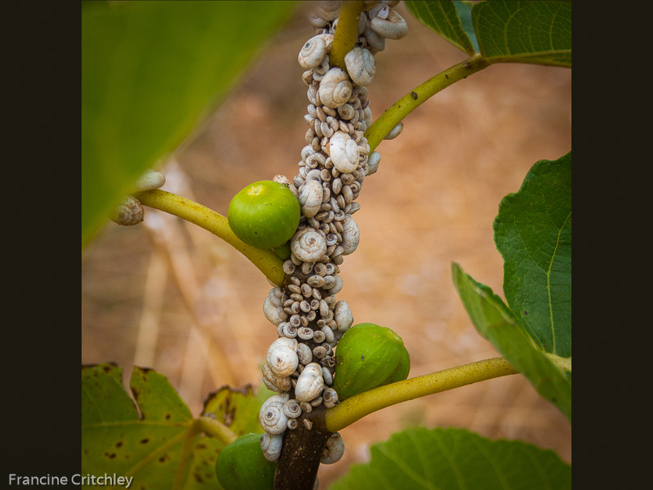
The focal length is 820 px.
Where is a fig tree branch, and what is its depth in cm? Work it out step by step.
Position in the image: (413, 389)
Endpoints: (326, 417), (508, 363)
Size in pixels = sqrt((508 - 326)^2 + (417 - 363)^2) = 190 px
Real size: about 6.6 cm
Distance = focal length * real size / size in pixels = 820 * 6.6 / 190 = 28.5 cm
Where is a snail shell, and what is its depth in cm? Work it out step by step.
Position in the image: (309, 383)
Endpoints: (302, 401), (317, 363)
Size in pixels = sqrt((317 - 302)^2 + (401 - 363)^2) = 41 px
Real size: about 1.5 cm
Distance = focal length * real size / size in pixels = 820 * 1.5 / 41 = 30.0 cm
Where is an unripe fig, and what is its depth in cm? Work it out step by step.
Position in the image: (369, 359)
Endpoints: (331, 385), (402, 340)
Size in pixels = sqrt((402 - 331)^2 + (385 - 340)^2) = 84 px
Real size: about 3.1 cm
Distance = focal length * real size / size in pixels = 820 * 3.1 / 84 = 30.3 cm
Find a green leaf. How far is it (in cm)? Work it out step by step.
Position in the image: (539, 254)
Endpoints: (536, 162), (544, 350)
Size in pixels = sqrt((544 - 536)^2 + (350 - 162)^2) = 188 px
Real size: about 7.2 cm
Distance = focal length * real size / size in pixels = 820 * 7.2 / 188 = 31.4 cm
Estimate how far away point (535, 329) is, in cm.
30.7
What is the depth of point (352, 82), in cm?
28.8
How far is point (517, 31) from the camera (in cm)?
31.5
